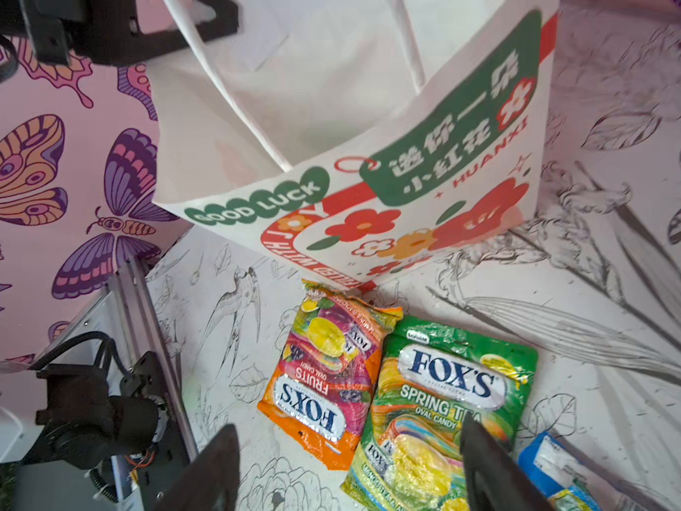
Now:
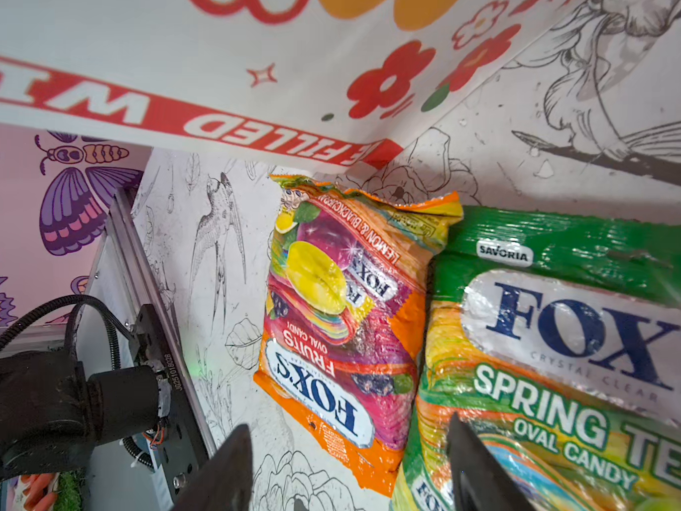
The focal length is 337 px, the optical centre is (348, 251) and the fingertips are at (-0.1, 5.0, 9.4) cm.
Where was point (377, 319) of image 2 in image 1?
[358, 360]
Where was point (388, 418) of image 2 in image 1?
[356, 415]
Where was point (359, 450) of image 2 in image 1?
[332, 443]
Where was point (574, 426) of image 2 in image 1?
[438, 408]
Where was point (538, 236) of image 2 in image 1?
[431, 332]
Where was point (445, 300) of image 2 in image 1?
[390, 356]
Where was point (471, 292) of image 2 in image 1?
[402, 352]
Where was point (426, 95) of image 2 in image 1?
[393, 266]
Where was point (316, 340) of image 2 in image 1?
[320, 372]
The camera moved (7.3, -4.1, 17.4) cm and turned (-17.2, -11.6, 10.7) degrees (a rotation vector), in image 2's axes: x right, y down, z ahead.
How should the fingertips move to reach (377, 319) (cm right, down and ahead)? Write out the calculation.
In image 1: (358, 360)
Lens distortion: small, but non-square pixels can throw off triangulation
Estimated depth ≈ 15.8 cm
Right of the camera ≈ 1.3 cm
Down from the camera ≈ 3.0 cm
From the fingertips = (right, down, depth) - fingertips = (1.3, 3.0, 15.8) - (-0.1, 5.0, 9.4) = (1.4, -2.0, 6.4) cm
Between the fingers? no
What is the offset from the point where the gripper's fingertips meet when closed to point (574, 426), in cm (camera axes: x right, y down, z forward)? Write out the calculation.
In image 1: (438, 408)
Lens distortion: small, but non-square pixels can throw off triangulation
Estimated depth ≈ 11.7 cm
Right of the camera ≈ 7.9 cm
Down from the camera ≈ 5.7 cm
From the fingertips = (right, down, depth) - fingertips = (7.9, 5.7, 11.7) - (-0.1, 5.0, 9.4) = (8.0, 0.7, 2.3) cm
Between the fingers? no
